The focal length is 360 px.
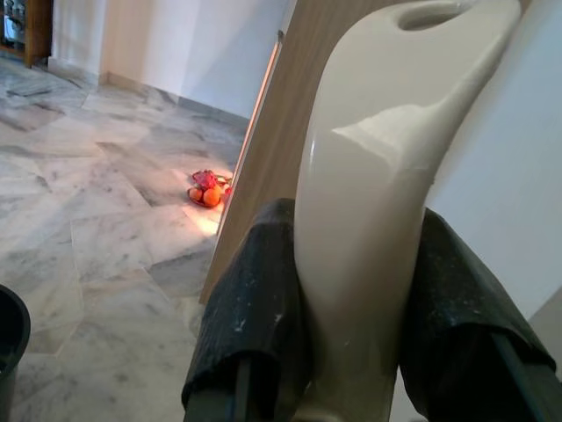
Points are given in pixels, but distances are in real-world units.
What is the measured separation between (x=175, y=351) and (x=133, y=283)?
27.4 centimetres

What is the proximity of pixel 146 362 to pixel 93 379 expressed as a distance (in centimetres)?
11.8

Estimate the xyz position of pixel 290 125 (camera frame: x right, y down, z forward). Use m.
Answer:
(0.019, -0.195, 0.862)

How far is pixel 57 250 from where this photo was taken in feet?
3.64

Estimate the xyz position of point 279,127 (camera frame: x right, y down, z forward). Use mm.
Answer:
(-7, -192, 865)

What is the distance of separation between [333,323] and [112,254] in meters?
1.26

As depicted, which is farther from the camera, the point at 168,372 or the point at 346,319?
the point at 168,372

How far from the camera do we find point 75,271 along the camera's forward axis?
106.1cm

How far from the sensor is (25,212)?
47.28 inches

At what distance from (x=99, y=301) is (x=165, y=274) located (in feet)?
0.73

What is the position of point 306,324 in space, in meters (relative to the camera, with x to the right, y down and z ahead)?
(0.004, 0.021, 0.062)

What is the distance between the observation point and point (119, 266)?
113.7 centimetres

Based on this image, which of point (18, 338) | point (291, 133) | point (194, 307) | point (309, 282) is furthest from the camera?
point (194, 307)

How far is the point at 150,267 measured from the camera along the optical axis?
1.18 metres

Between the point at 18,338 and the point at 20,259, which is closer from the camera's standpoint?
the point at 18,338

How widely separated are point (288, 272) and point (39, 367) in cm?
101.2

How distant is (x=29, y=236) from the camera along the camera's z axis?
111.9 centimetres

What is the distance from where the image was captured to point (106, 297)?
1.02 m

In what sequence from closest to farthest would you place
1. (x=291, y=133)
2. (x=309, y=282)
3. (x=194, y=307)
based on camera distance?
(x=309, y=282)
(x=291, y=133)
(x=194, y=307)

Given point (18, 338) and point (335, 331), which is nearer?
point (335, 331)

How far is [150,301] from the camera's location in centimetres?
106.2

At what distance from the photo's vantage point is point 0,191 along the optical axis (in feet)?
4.10

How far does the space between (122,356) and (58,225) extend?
566mm
